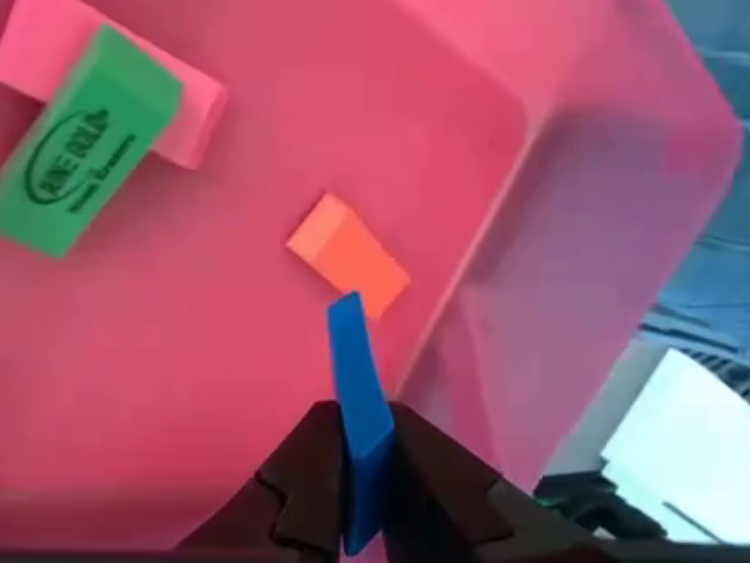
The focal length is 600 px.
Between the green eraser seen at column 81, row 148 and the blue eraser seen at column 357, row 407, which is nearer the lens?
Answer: The blue eraser
